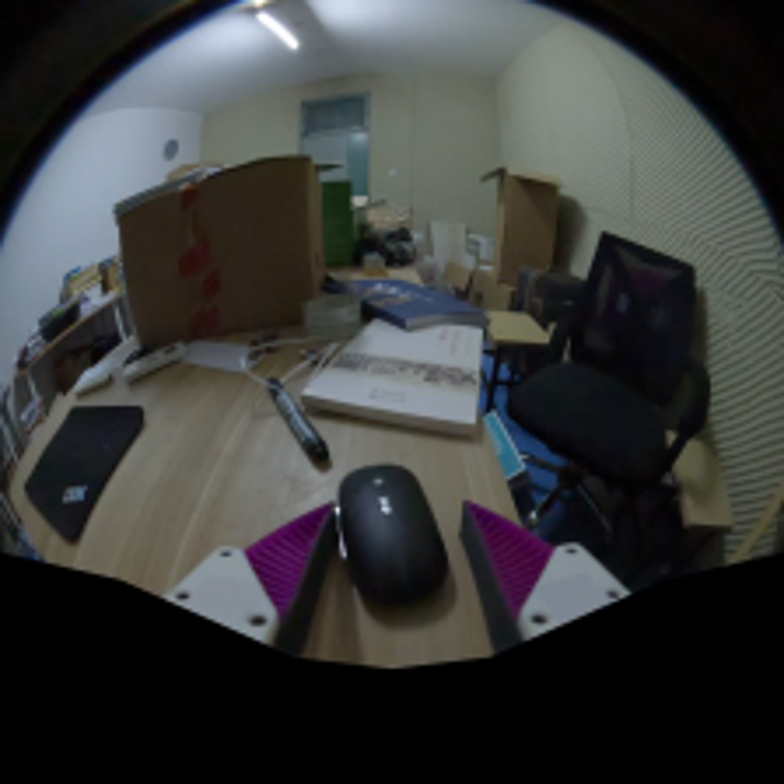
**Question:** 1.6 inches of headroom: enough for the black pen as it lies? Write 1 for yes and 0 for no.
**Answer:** 1

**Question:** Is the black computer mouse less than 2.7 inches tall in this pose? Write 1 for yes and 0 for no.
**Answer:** 1

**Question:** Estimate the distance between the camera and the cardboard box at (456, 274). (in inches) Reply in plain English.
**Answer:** About 104.3 inches.

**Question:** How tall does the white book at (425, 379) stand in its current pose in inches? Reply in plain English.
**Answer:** I'd say 0.7 inches.

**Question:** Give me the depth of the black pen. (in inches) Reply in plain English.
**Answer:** It's roughly 10.2 inches from the lens.

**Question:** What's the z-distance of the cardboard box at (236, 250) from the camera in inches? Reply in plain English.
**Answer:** Looks like 16.8 inches.

